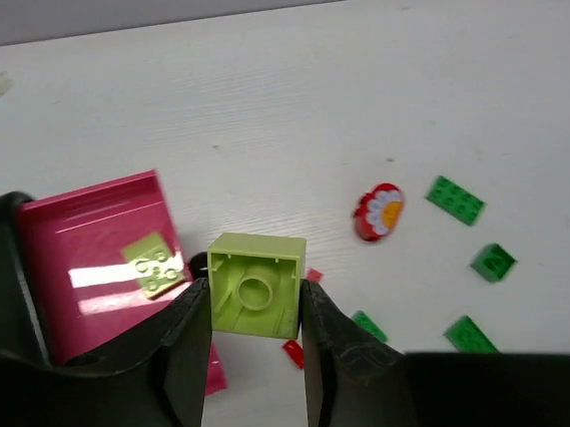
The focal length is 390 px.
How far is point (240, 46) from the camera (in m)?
0.482
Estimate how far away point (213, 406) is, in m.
0.421
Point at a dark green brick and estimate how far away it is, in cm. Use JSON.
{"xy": [445, 194], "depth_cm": 45.9}
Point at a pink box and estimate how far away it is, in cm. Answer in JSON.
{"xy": [75, 233], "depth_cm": 30.6}
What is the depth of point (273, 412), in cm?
42.3
